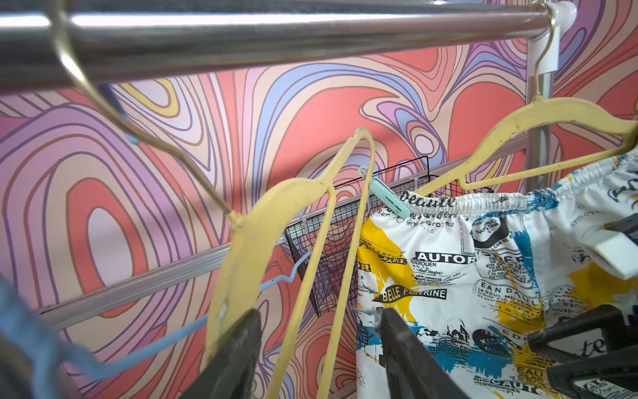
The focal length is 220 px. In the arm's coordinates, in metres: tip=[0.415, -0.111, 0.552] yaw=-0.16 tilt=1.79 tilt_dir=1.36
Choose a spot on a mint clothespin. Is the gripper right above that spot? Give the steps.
Mint clothespin: at (379, 189)
Where the gripper would land: (320, 322)
Error right in the picture ~ 0.076 m
Error up in the picture ~ 0.197 m
Picture right, in the arm's axes = (cos(yaw), sin(yaw)) = (cos(-0.16), sin(-0.16)) = (0.987, -0.159)
Picture up, in the arm's axes = (-sin(yaw), cos(yaw)) = (0.159, 0.987)
Move = error right * picture right + error up * picture up = 0.076 * (0.987, -0.159) + 0.197 * (0.159, 0.987) = (0.106, 0.182) m
Goal = tip + move = (0.415, -0.111) + (0.106, 0.182) = (0.521, 0.071) m
Distance to move = sqrt(0.106**2 + 0.182**2) = 0.211 m
Lined up (within 0.02 m)? 0.211 >= 0.02, so no
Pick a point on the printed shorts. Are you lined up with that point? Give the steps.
Printed shorts: at (486, 269)
Where the gripper would land: (320, 322)
Error right in the picture ~ 0.180 m
Error up in the picture ~ 0.162 m
Picture right, in the arm's axes = (cos(yaw), sin(yaw)) = (cos(-0.16), sin(-0.16)) = (0.987, -0.159)
Picture up, in the arm's axes = (-sin(yaw), cos(yaw)) = (0.159, 0.987)
Move = error right * picture right + error up * picture up = 0.180 * (0.987, -0.159) + 0.162 * (0.159, 0.987) = (0.203, 0.131) m
Goal = tip + move = (0.415, -0.111) + (0.203, 0.131) = (0.618, 0.020) m
Distance to move = sqrt(0.203**2 + 0.131**2) = 0.242 m
Lined up (within 0.02 m)? 0.242 >= 0.02, so no
